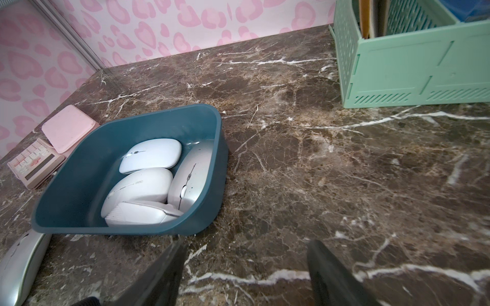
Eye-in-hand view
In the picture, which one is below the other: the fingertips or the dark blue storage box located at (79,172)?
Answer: the fingertips
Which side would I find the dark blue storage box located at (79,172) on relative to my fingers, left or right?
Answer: left
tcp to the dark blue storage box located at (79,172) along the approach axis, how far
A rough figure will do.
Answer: 6 inches
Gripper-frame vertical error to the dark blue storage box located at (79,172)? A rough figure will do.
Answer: 2 inches down
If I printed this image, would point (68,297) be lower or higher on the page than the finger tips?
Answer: lower
